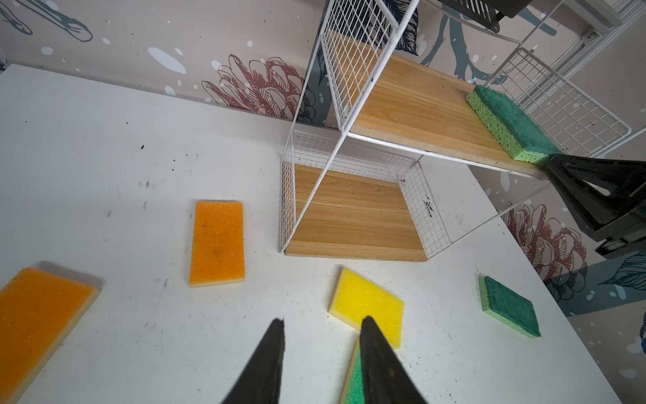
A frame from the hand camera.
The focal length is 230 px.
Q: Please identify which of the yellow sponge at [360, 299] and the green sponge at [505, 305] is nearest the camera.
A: the yellow sponge
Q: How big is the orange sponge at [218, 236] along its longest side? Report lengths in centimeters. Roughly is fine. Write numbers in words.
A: twelve centimetres
